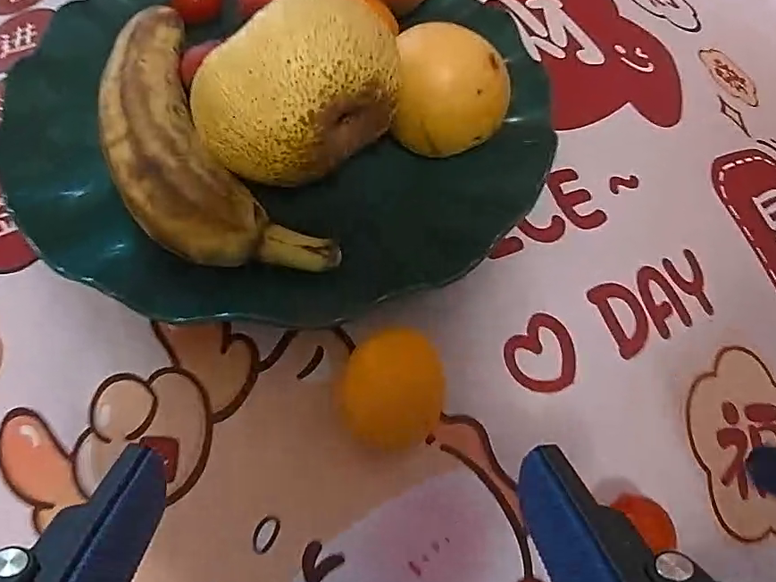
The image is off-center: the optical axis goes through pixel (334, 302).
Estimate where the banana is relative to the camera in 3D, returning x, y, z in centimeters with axes x right, y down, z forward. (-5.8, -5.3, 17.1)
How many centimeters is the big pear from the camera along each axis? The axes are x right, y down, z forward; give signed x, y, z. (-1.2, -6.4, 15.0)
